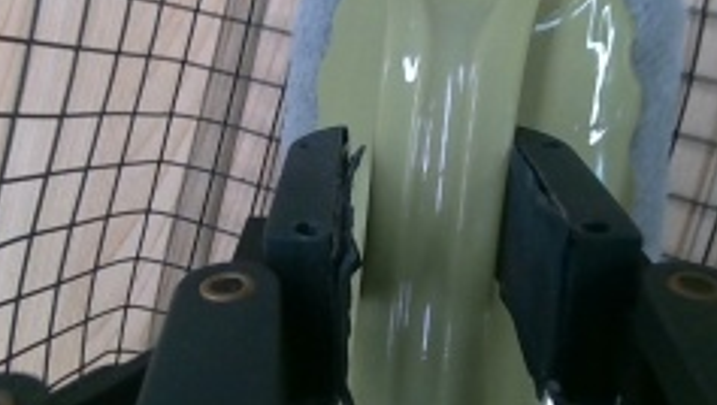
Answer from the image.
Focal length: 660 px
The scrubber located at (473, 55) and the basket located at (92, 86): how much farther off is the second one? Use a full sentence.

The basket located at (92, 86) is more remote from the camera than the scrubber located at (473, 55) by 9.0 cm.

what depth is the surface at (485, 358) at
Use a full sentence.

The depth of the surface at (485, 358) is 9.4 cm.

depth of the surface at (648, 107)
Use a full sentence.

Along the camera's viewing axis, the surface at (648, 107) is 10.5 cm out.

In the actual world, the scrubber located at (473, 55) is how far from the surface at (355, 43)? Use a full sentence.

A straight line from the scrubber located at (473, 55) to the surface at (355, 43) would be 2.0 cm long.

Where along the depth axis is the surface at (645, 40), counting from the camera? Use a full sentence.

The surface at (645, 40) appears at a camera distance of 10.3 cm.

